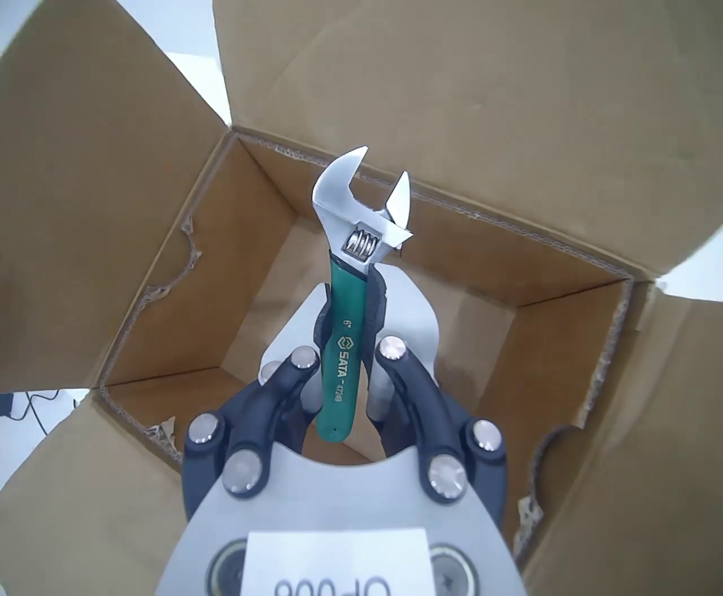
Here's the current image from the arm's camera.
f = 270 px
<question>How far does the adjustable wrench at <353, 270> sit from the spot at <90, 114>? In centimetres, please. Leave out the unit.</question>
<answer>16</answer>
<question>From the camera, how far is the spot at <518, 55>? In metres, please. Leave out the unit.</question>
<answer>0.11</answer>
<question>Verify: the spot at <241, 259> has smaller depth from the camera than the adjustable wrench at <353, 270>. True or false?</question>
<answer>false</answer>
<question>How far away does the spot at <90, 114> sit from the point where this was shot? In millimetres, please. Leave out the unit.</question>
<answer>133</answer>
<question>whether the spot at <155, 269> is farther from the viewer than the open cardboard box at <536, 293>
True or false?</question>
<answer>false</answer>
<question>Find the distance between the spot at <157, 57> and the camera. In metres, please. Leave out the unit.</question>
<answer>0.15</answer>
